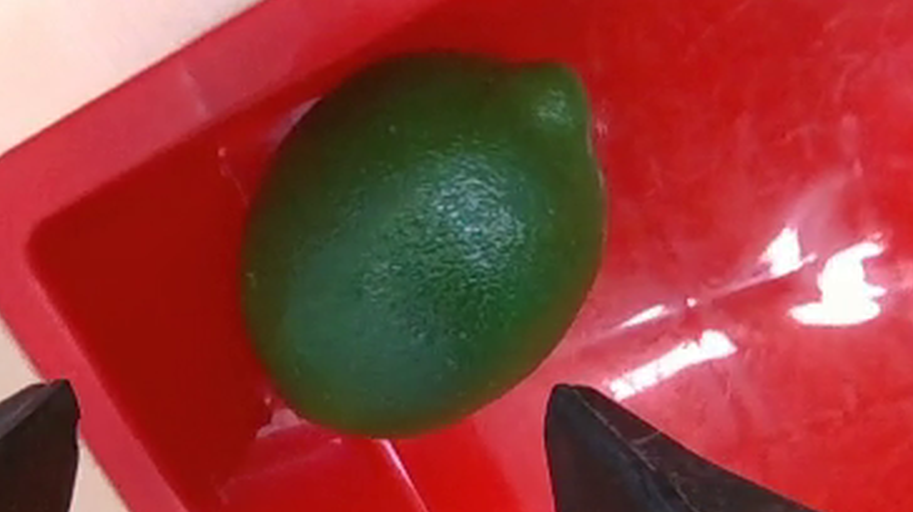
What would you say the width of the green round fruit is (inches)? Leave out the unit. 2.7
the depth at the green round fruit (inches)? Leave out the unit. 6.7
